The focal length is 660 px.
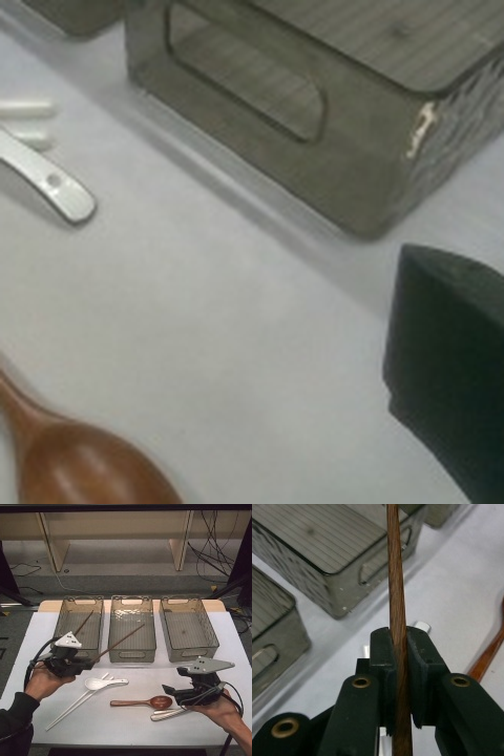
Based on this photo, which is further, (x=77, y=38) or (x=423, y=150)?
(x=77, y=38)

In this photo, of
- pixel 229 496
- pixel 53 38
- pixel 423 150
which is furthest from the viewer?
pixel 53 38

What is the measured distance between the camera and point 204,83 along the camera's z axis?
0.930ft

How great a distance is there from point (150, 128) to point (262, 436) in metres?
0.15

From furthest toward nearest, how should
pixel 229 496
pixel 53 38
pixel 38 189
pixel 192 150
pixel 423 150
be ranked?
pixel 53 38 > pixel 192 150 > pixel 38 189 > pixel 423 150 > pixel 229 496

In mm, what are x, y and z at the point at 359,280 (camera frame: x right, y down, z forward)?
(40, 11, 267)

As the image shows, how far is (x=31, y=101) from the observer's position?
303 millimetres

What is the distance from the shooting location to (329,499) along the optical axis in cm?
21.5

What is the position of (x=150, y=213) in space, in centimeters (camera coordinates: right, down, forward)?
(-4.3, -1.6, 27.6)

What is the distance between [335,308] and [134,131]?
4.84 inches

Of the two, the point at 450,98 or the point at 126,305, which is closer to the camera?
the point at 450,98

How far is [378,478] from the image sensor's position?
22.1 centimetres

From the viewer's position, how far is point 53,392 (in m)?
0.22

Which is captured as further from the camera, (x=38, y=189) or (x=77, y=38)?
(x=77, y=38)

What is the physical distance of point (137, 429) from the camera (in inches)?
8.64

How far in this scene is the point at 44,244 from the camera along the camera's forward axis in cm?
26.0

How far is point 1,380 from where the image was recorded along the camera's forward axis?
21.3cm

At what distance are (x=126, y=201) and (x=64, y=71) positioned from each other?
3.75 inches

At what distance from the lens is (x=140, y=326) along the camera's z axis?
0.796 ft

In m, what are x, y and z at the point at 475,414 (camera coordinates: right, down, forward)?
(0.027, 0.020, 0.090)

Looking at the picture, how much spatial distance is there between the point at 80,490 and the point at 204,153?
16.6 centimetres

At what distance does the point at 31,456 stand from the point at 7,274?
84mm

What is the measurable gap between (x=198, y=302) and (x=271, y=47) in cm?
9.7
